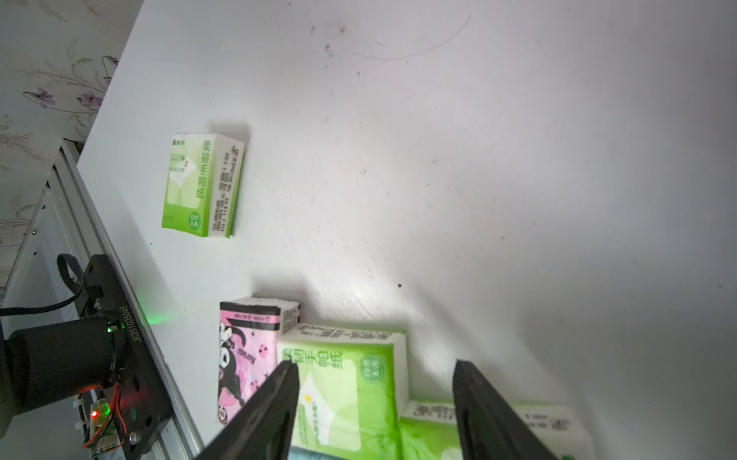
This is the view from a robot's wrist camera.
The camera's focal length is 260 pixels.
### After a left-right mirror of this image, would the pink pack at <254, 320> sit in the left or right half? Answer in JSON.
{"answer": "right"}

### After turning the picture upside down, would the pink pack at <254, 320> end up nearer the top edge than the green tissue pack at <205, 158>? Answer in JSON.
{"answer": "yes"}

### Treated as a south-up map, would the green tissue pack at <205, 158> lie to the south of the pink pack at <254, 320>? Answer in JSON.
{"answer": "yes"}

